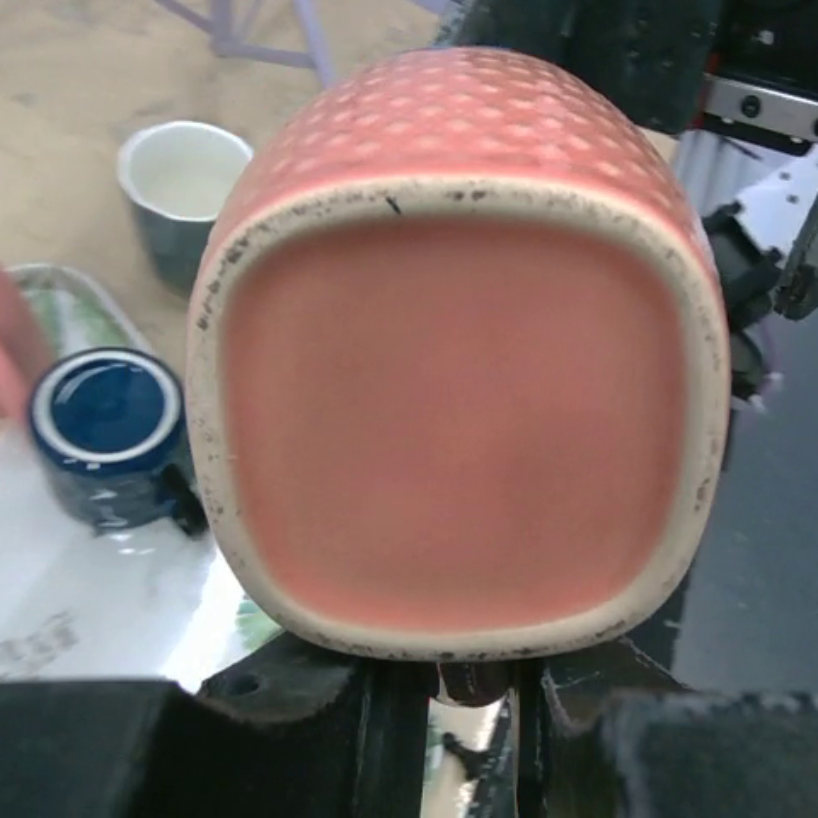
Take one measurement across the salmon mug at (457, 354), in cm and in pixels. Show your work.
Actual size ≈ 4.9 cm
Endpoints: (190, 354), (726, 354)
Size in pixels = 726 - 190 = 536 px
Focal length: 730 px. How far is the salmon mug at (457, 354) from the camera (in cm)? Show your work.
Depth = focal length × actual size / size in pixels = 730 × 4.9 / 536 = 6.7 cm
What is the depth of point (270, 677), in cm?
7.2
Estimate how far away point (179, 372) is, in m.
0.522
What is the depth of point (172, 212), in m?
0.490
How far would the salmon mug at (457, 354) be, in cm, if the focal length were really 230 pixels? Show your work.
Depth = focal length × actual size / size in pixels = 230 × 4.9 / 536 = 2.1 cm
